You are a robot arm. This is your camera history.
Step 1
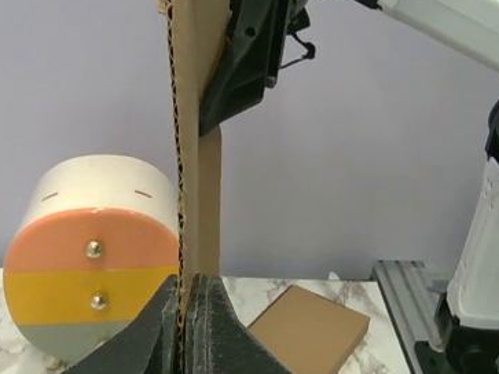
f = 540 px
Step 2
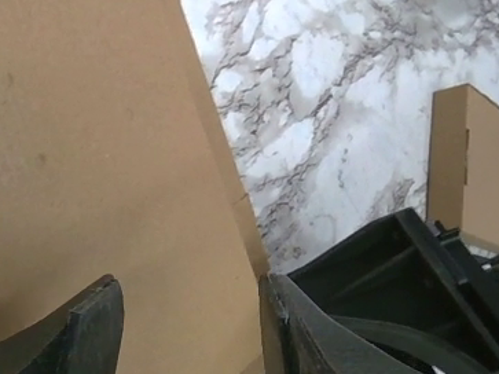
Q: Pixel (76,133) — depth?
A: 0.171 m.
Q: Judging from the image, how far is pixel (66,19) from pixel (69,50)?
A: 0.010 m.
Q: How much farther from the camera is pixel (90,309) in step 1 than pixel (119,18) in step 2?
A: 0.466 m.
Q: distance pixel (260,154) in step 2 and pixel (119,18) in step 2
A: 0.160 m.
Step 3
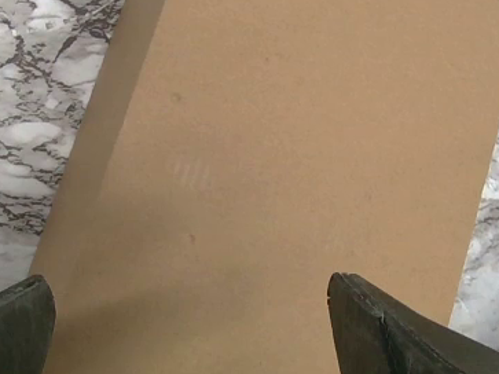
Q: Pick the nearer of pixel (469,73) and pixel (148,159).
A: Pixel (148,159).
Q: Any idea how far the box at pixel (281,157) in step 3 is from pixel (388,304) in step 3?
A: 0.103 m.
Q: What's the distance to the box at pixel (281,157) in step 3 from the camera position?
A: 0.211 m.
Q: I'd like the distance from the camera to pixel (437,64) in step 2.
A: 0.522 m.
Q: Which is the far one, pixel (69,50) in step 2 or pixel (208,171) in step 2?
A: Pixel (208,171) in step 2.
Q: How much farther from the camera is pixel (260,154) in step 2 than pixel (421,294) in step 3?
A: 0.086 m.
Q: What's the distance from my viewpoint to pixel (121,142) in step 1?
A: 0.860 m.
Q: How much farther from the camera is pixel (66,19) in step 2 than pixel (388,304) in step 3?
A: 0.056 m.
